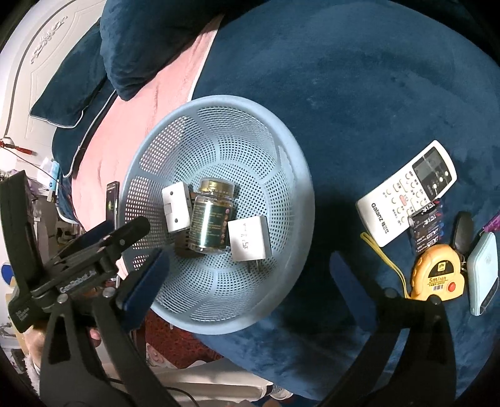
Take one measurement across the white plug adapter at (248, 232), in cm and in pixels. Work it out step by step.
Actual size ~ 4.5 cm
Endpoints: (247, 217), (252, 260)
Apparent size = sqrt((252 - 247)**2 + (260 - 217)**2) = 43 px
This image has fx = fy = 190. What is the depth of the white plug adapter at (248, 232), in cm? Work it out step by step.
Depth = focal length * actual size / apparent size = 190 * 4.5 / 43 = 19.9 cm
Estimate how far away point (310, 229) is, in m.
0.130
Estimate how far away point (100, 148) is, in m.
0.431
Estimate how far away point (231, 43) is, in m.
0.307
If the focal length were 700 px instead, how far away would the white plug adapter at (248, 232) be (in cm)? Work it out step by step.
Depth = focal length * actual size / apparent size = 700 * 4.5 / 43 = 73.3 cm
